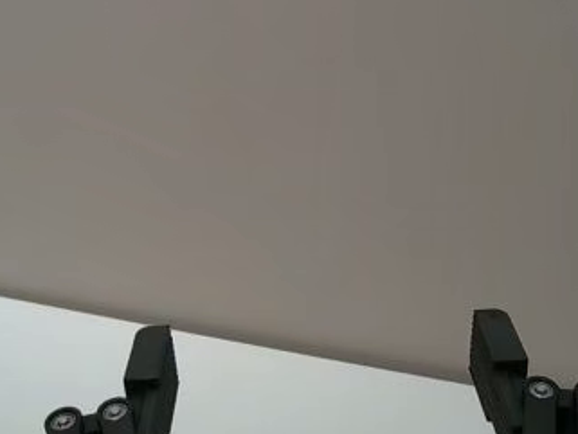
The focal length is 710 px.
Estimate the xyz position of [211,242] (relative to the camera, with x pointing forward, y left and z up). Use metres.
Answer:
(0.496, 0.053, -0.017)

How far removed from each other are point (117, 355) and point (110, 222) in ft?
0.342

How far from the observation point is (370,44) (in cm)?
41.8

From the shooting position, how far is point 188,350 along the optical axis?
0.457 meters

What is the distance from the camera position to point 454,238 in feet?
1.475

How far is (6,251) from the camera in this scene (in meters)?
0.546

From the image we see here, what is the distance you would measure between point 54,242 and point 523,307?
1.096 feet

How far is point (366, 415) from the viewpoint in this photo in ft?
1.368

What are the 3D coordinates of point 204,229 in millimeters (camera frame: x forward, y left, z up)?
(494, 58, -8)

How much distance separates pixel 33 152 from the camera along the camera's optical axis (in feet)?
1.667

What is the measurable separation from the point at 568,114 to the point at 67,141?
331 millimetres

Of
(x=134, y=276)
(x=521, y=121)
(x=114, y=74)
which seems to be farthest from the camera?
(x=134, y=276)

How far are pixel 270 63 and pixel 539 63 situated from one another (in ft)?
0.528

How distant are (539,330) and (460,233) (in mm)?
82

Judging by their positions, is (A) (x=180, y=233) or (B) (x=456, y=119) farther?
(A) (x=180, y=233)

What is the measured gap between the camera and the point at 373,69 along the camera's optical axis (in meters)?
0.423

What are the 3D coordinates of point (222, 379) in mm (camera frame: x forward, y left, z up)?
(434, 40, -96)

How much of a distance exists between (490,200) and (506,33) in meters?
0.103

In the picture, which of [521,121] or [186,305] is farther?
[186,305]

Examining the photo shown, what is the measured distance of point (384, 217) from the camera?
17.97 inches

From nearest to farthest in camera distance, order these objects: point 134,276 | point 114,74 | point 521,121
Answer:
1. point 521,121
2. point 114,74
3. point 134,276

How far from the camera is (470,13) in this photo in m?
0.397

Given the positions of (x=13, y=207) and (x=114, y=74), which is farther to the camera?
(x=13, y=207)
